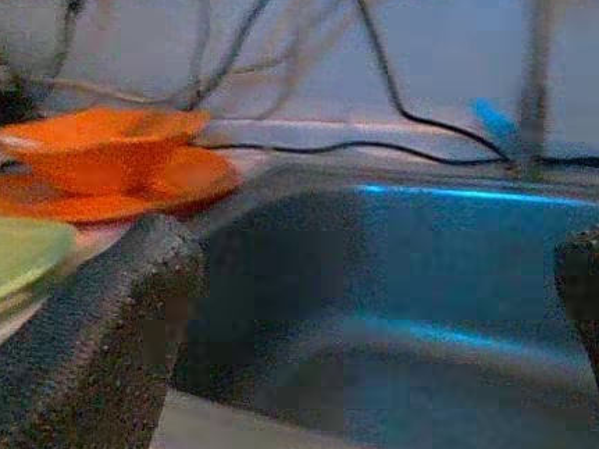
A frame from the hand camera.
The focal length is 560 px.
Prompt: depth of pixel (256, 84)
(in centimetres)
Response: ~64.6 centimeters.

Prompt: Tell me how far into the scene pixel (175, 419) sits, measured from the camera. (in centimetres)
Response: ~23.1 centimeters.

Prompt: Checking: how far is pixel (502, 78) from my camera right now in centimetres?
Response: ~53.1 centimeters.

Prompt: Pixel (84, 61) vs pixel (459, 181): is the first one farther from the camera? (yes/no)
Response: Yes.

Prompt: How far off is pixel (34, 245) from whoever took this picture in centimetres?
Response: ~37.4 centimeters.

Prompt: From the camera, how far is pixel (68, 11) in centimetres?
Response: ~71.6 centimeters.

